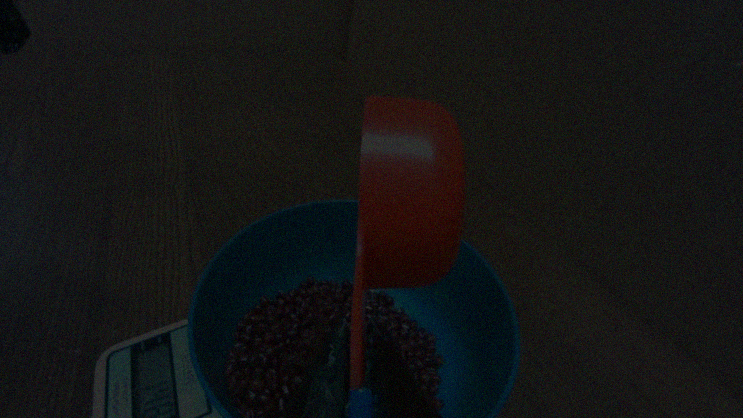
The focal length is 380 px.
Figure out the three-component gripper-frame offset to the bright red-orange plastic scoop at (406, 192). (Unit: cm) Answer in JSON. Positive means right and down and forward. {"right_cm": 1.0, "down_cm": -3.5, "forward_cm": 1.5}
